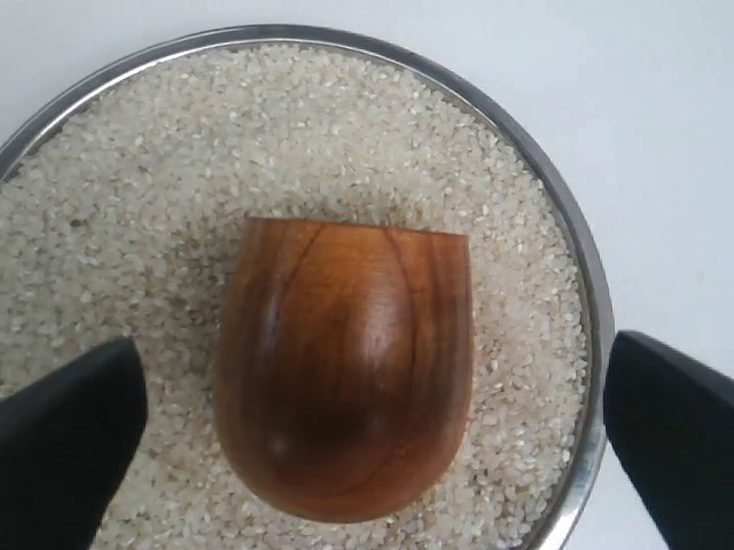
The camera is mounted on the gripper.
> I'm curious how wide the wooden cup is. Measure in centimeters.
6.7cm
